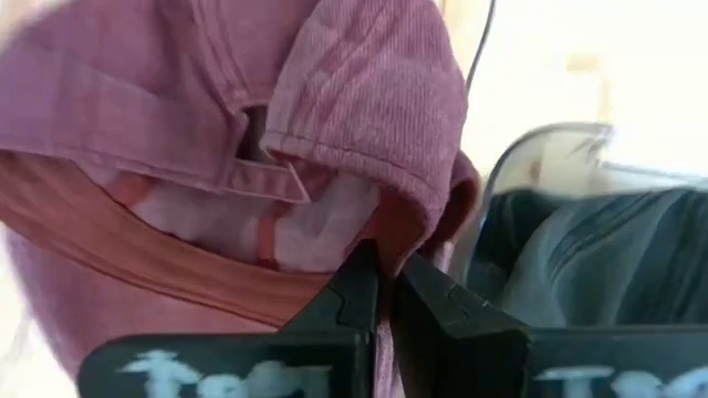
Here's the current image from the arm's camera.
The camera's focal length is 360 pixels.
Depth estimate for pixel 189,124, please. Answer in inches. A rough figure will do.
5
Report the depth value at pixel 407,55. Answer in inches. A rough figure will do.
3
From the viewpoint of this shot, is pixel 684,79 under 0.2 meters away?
no
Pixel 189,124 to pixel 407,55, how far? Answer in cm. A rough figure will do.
9
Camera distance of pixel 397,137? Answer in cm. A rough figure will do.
8
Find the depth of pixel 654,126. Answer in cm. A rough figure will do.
24
